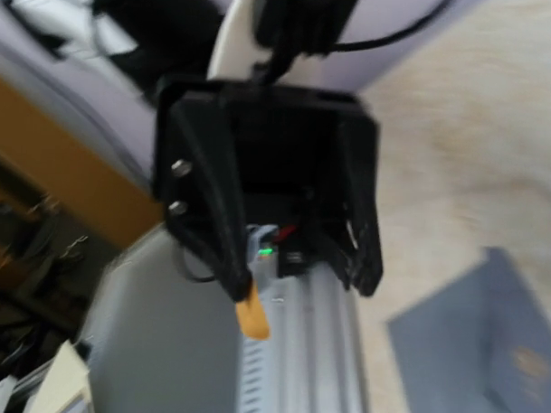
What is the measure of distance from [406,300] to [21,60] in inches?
25.01

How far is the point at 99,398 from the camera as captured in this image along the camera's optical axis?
611 mm

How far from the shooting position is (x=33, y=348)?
3.210 meters

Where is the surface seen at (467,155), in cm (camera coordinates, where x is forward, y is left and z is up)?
(40.8, -17.7, 4.7)

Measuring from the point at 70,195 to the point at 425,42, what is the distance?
131.4 cm

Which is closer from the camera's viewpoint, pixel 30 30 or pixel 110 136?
pixel 30 30

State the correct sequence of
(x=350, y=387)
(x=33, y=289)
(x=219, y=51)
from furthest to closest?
(x=33, y=289) > (x=350, y=387) > (x=219, y=51)

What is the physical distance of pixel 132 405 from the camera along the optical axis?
539mm

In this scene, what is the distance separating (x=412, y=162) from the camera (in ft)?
1.512

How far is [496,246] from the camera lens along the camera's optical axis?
325mm

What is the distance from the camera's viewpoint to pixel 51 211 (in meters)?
5.374

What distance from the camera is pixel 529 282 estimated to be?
11.31 inches

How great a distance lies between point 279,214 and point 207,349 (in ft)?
1.079

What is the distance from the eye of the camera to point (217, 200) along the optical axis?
165 mm

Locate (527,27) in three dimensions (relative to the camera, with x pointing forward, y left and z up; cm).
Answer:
(45.1, -27.7, 19.6)

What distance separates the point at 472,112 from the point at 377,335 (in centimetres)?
24.4

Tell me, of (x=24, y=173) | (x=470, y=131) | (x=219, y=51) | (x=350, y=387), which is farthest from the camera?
(x=24, y=173)

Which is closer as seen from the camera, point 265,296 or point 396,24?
point 265,296

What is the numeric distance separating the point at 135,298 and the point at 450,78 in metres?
0.584

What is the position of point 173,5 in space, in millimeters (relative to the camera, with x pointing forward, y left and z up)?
(231, 54, 107)

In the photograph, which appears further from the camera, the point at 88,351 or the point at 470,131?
the point at 88,351

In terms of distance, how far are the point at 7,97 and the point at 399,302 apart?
144.9 cm

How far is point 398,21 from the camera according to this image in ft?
2.014
